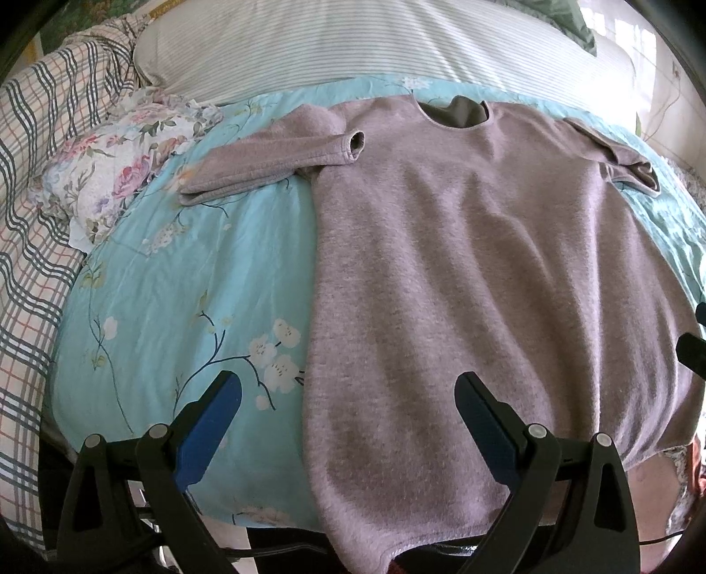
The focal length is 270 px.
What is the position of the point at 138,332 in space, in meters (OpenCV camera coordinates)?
(-0.217, 0.037, 0.223)

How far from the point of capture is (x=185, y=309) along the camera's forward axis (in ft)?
0.756

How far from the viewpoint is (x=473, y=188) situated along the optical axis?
249 mm

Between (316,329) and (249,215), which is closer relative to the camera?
(316,329)

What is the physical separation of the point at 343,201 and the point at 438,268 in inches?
4.78

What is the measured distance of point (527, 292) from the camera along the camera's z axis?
0.536 feet

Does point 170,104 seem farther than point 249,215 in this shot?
Yes

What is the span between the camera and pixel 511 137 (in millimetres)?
316

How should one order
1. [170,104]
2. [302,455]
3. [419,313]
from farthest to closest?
[170,104] → [419,313] → [302,455]

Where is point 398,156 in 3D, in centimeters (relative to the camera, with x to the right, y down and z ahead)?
(6.2, -17.1, 30.0)

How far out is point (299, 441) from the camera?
0.158 meters

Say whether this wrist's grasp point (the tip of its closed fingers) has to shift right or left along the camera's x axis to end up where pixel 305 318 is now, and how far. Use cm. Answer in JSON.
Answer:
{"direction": "left", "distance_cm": 3.2}

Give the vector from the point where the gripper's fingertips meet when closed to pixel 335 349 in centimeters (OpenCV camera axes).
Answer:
(-0.8, 0.1, 5.2)

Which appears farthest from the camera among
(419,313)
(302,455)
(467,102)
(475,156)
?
(467,102)

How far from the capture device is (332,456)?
5.80 inches

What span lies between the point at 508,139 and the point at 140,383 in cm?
55.1

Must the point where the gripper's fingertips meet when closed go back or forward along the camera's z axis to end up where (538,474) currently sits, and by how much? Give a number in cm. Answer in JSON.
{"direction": "back", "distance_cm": 8.5}

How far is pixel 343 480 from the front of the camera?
0.456 feet

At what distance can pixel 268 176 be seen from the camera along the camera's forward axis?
0.309 metres

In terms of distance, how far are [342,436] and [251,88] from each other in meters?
0.679

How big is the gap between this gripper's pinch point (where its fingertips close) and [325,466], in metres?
0.072

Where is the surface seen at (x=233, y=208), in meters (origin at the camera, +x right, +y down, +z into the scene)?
(-0.141, -0.109, 0.307)

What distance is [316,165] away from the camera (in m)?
0.300

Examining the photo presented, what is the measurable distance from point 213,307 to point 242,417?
10.5 centimetres

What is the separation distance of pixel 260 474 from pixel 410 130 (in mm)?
436

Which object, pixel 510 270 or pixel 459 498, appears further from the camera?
pixel 510 270

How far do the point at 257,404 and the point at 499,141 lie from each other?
17.29 inches
